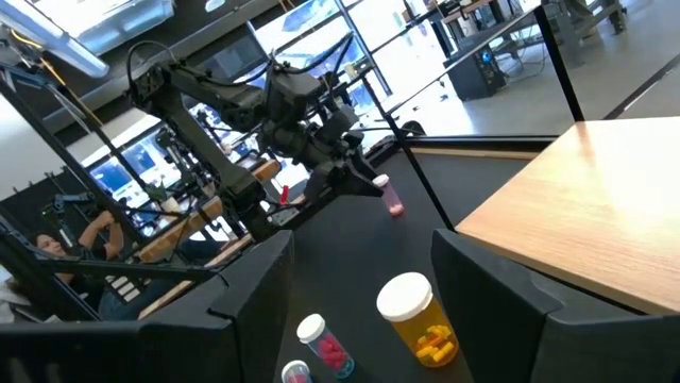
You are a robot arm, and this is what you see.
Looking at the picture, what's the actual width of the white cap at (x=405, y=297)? 4.3 cm
